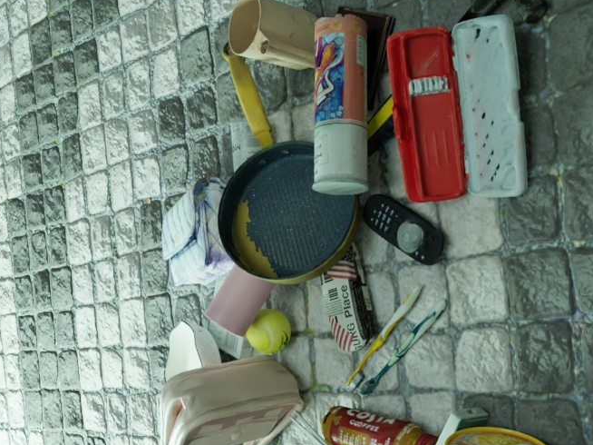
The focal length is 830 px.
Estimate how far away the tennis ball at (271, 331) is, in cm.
121.4
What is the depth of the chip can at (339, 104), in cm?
105.0
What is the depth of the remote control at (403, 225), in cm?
105.7
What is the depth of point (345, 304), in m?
1.100
